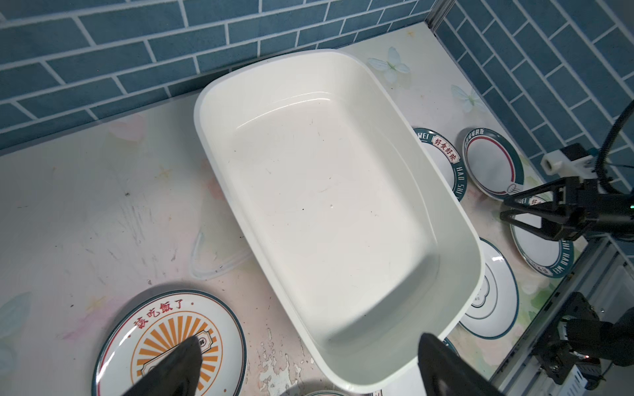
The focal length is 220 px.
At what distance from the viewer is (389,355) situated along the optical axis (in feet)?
1.02

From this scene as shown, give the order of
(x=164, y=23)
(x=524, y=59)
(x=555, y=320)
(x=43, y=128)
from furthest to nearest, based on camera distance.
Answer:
(x=524, y=59)
(x=555, y=320)
(x=43, y=128)
(x=164, y=23)

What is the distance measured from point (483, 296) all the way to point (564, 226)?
0.580ft

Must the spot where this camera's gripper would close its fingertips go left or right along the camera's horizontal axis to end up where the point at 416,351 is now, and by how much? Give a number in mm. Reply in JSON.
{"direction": "right", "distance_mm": 146}

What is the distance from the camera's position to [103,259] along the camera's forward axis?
319 millimetres

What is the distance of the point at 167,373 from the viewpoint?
0.239 ft

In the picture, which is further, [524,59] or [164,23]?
[524,59]

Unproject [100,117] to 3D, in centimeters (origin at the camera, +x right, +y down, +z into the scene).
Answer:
(-36.1, -16.1, 38.5)

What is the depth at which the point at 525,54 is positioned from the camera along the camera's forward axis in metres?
0.56

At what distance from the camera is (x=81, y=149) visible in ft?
1.14

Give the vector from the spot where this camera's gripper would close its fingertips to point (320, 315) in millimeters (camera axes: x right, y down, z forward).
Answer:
(19, 97, 262)

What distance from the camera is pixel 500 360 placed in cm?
42.3

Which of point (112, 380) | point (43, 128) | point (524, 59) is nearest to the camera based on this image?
point (112, 380)

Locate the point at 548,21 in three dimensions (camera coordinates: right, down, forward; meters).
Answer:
(0.548, -0.418, 0.511)

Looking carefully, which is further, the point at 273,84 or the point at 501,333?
the point at 501,333

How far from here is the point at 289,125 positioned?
1.411 ft

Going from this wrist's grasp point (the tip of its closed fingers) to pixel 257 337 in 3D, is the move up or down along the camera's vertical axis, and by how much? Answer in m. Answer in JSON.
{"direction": "down", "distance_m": 0.120}

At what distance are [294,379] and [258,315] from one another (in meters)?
0.10

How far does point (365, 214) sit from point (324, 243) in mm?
100

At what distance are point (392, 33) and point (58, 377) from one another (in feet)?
2.95

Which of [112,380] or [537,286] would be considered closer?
[112,380]

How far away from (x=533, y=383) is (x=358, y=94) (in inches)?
24.28

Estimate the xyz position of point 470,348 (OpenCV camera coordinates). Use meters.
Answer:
(0.302, 0.229, 0.412)

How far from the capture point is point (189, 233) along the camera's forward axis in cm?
35.2

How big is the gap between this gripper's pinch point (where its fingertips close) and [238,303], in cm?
28.0

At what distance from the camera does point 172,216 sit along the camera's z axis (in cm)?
35.3

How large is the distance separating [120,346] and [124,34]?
0.40m
